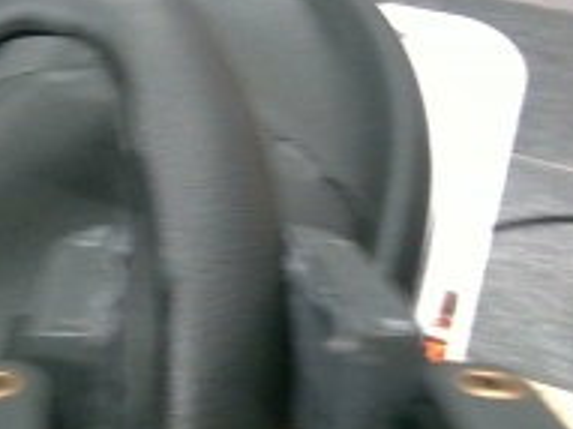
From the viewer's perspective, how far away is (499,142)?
178mm

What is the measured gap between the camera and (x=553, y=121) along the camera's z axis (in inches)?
49.32

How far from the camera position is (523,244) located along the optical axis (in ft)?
3.662

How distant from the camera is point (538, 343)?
40.15 inches

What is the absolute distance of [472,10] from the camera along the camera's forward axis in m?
1.407

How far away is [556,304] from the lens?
1.057 m

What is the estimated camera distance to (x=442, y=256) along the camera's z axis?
15.2cm
